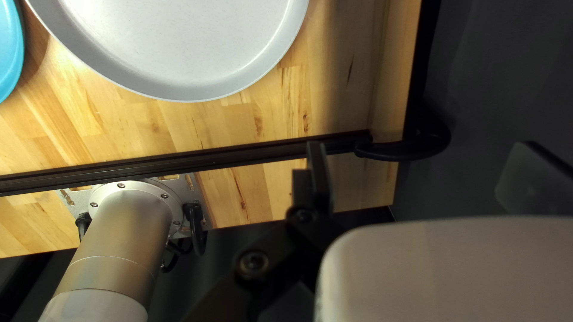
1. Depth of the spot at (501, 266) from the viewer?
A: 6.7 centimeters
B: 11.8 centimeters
A
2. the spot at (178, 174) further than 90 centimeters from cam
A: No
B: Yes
A
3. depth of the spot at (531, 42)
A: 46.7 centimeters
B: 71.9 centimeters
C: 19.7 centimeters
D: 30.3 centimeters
D
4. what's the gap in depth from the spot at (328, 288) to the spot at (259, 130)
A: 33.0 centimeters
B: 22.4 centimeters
A
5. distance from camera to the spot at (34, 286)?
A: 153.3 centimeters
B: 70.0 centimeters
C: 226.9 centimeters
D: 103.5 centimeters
B
